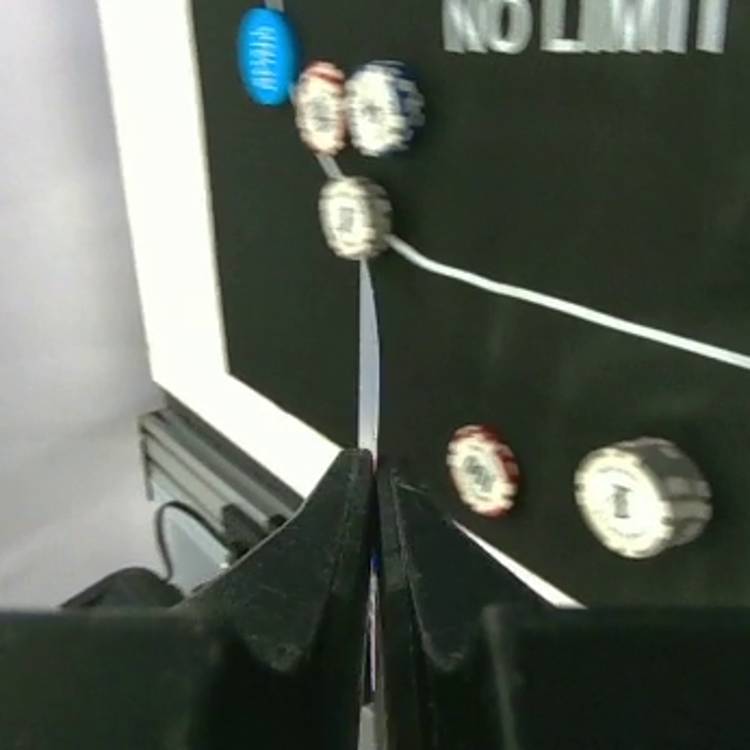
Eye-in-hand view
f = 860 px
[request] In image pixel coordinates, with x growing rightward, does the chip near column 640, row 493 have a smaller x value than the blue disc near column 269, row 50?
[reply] no
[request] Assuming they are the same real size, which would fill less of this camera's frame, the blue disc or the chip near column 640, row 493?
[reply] the blue disc
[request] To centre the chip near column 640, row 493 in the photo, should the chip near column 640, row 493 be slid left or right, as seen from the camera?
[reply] left
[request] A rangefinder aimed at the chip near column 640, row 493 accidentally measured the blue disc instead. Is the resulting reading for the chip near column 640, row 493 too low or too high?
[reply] too high
